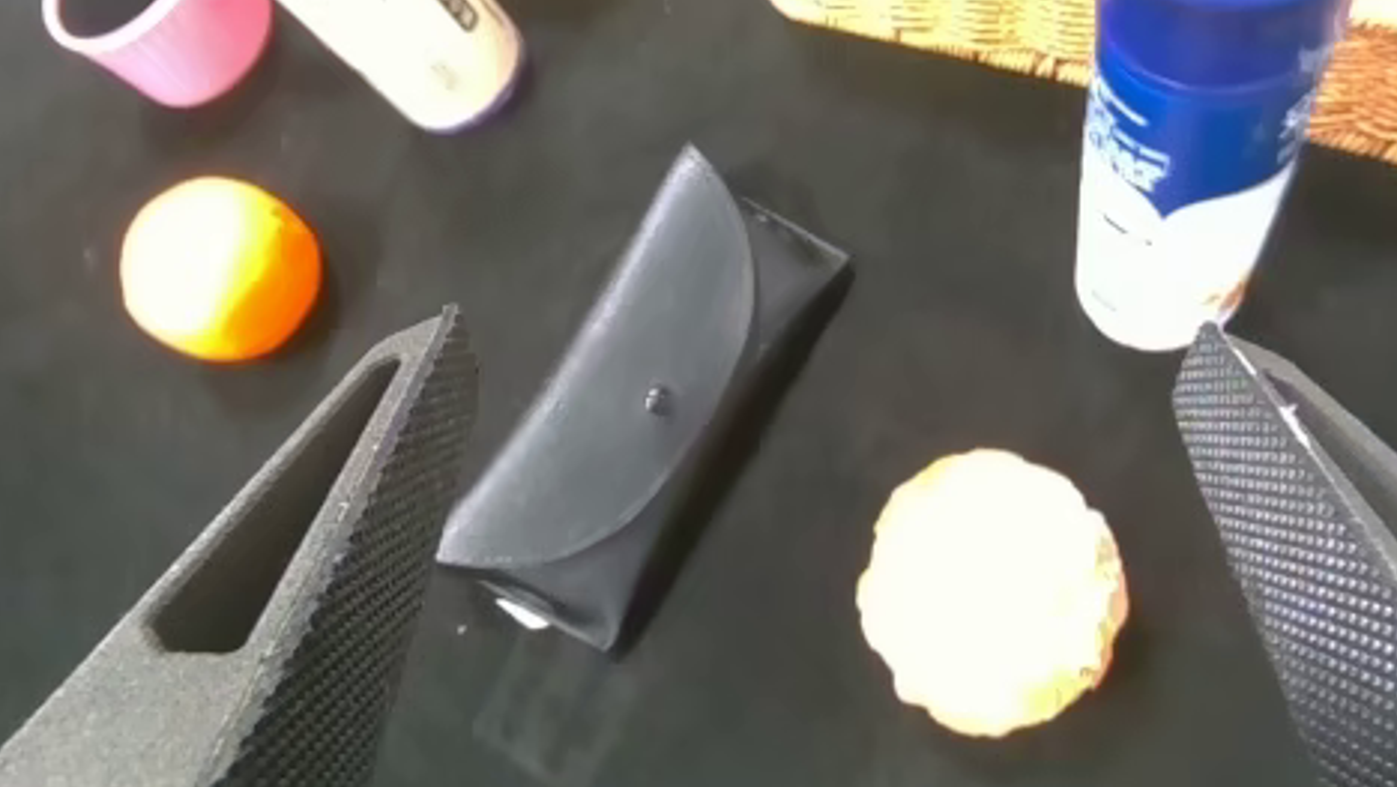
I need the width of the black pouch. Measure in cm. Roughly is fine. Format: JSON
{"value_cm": 7}
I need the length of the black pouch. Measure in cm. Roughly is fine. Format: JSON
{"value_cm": 17}
